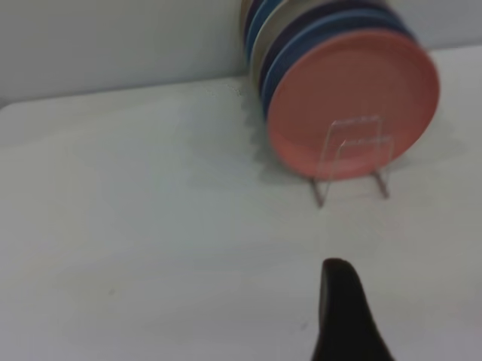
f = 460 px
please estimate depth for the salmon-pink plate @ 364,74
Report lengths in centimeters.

Roughly 51.1 centimeters

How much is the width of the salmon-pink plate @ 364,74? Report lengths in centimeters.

Roughly 19.4 centimeters

